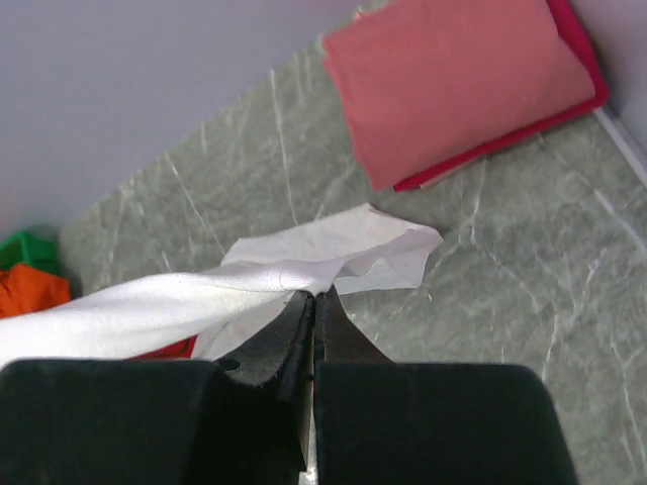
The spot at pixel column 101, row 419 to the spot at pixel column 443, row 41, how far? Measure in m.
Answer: Approximately 0.501 metres.
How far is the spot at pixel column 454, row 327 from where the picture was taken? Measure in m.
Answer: It's 0.487 metres away.
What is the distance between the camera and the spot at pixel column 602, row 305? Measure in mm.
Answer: Estimated at 429 millimetres.
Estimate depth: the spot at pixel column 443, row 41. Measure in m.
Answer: Estimated at 0.447 metres.
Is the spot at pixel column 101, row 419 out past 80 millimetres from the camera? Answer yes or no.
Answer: No.
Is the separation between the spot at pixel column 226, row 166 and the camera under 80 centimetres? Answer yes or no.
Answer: Yes.
